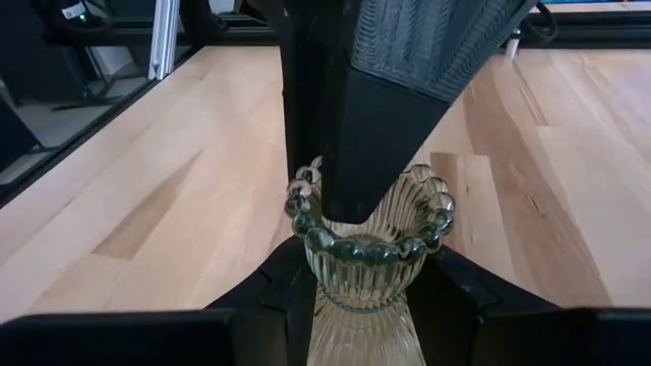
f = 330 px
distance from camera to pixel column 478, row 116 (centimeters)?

Approximately 30.0 centimeters

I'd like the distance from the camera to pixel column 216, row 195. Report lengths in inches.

Approximately 9.7 inches

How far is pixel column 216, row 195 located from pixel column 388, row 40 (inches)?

Approximately 8.3 inches

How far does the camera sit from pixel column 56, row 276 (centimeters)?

Approximately 20.1 centimeters

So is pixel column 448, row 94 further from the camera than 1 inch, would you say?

Yes

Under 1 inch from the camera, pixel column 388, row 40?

No

